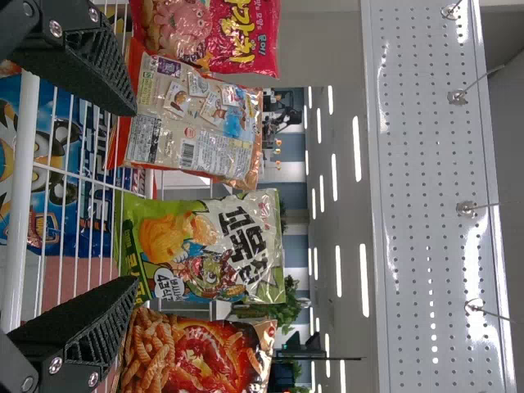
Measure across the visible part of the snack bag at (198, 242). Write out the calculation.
Physical size ≈ 13.4 cm
Edges: (197, 201), (200, 301)
Apparent size = √((200 − 197)² + (301 − 201)²) = 100 px
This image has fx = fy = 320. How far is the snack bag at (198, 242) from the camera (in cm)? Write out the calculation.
Depth = focal length × physical size ÷ apparent size = 320 × 13.4 ÷ 100 = 42.9 cm
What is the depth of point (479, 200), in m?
0.476
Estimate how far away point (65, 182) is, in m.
0.422
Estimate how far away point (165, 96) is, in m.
0.420
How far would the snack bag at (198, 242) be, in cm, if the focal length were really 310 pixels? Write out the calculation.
Depth = focal length × physical size ÷ apparent size = 310 × 13.4 ÷ 100 = 41.5 cm
